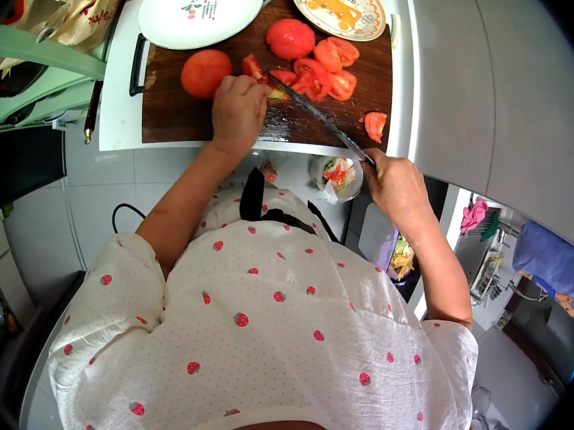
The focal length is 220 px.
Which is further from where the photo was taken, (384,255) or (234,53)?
(384,255)

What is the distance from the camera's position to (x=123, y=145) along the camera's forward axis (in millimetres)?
291

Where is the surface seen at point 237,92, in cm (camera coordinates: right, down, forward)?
(-6.1, -15.5, 24.3)

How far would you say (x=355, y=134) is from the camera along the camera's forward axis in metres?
0.36

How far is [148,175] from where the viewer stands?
3.253 ft

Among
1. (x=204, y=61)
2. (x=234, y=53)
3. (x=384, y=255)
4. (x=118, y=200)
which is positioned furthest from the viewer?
(x=118, y=200)

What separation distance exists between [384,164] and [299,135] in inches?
6.56

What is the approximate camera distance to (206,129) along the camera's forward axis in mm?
291

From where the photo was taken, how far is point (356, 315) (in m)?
0.16

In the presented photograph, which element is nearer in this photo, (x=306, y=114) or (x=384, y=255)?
(x=306, y=114)

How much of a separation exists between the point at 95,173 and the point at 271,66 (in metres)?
1.16

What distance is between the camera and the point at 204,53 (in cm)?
22.6

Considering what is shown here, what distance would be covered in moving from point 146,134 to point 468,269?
4.383 feet

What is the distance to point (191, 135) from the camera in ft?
0.96

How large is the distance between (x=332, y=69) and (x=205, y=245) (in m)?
0.30

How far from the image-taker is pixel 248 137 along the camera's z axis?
0.893ft

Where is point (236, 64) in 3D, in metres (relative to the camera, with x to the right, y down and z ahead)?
(-0.073, -0.225, 0.266)

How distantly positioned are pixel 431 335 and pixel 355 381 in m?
0.16

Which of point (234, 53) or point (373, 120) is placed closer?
point (234, 53)

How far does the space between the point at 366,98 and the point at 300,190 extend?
91.5 cm

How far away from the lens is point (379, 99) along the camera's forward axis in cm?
34.6

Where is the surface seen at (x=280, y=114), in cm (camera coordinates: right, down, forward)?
(-0.9, -16.1, 32.6)

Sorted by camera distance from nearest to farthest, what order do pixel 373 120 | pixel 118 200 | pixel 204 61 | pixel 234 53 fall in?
pixel 204 61, pixel 234 53, pixel 373 120, pixel 118 200
